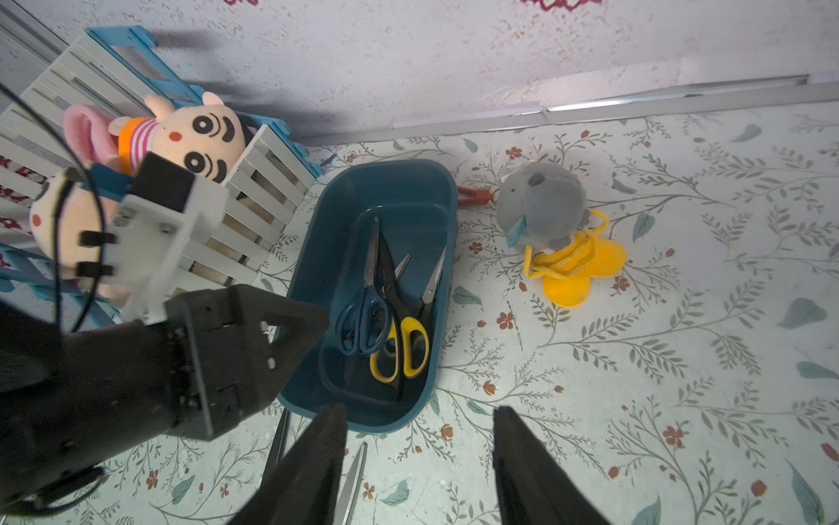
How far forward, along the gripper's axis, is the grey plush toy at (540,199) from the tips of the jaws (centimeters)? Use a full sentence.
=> The gripper's remaining advance to be level with the grey plush toy at (540,199) is 18.1 cm.
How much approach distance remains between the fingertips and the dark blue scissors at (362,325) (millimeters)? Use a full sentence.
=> In the gripper's forward direction, the gap from the tips to the dark blue scissors at (362,325) measures 190 mm.
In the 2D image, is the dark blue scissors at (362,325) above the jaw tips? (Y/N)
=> Y.
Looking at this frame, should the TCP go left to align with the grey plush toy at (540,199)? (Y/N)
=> N
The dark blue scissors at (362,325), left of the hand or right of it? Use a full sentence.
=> From the hand's current position, the dark blue scissors at (362,325) is to the left.
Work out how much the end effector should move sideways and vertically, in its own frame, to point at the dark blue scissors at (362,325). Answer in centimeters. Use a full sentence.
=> In the gripper's frame, pointing the fingers straight at the dark blue scissors at (362,325) calls for a shift of 6.0 cm left and 11.4 cm down.
